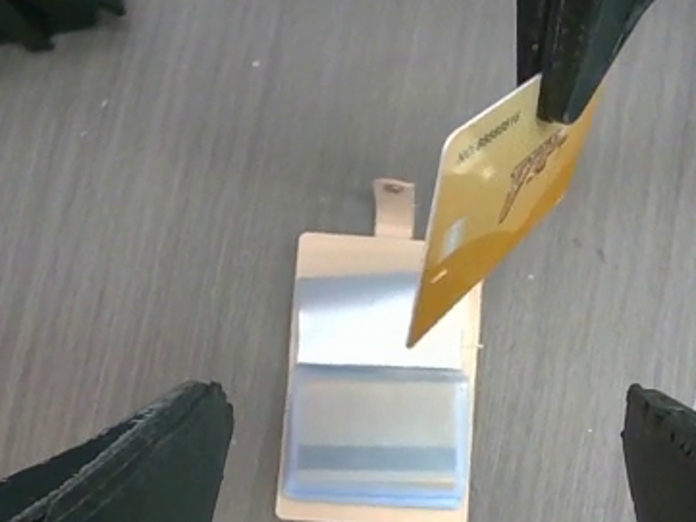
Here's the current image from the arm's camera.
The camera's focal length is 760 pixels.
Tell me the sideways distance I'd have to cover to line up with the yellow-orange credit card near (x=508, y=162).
Laterally, the yellow-orange credit card near (x=508, y=162) lies away from the gripper tips by 0.018 meters right.
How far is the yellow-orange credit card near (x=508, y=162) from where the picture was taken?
The yellow-orange credit card near (x=508, y=162) lies at roughly 0.163 meters from the camera.
